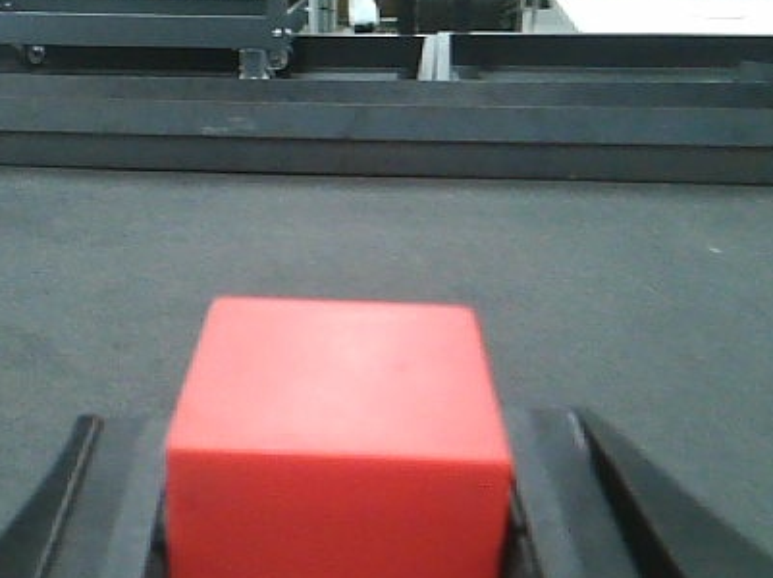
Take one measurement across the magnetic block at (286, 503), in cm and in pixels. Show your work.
True size ≈ 3.3 cm
Opposite edges: (164, 499), (510, 512)
Apparent size = √((510 - 164)² + (512 - 499)²) = 346 px
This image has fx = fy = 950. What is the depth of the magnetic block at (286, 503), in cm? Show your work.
Distance = focal length × true size / apparent size = 950 × 3.3 / 346 = 9.1 cm
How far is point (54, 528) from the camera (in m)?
0.090
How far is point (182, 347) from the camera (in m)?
0.657
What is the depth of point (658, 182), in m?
0.955
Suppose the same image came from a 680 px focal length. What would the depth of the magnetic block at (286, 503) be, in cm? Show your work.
Distance = focal length × true size / apparent size = 680 × 3.3 / 346 = 6.5 cm
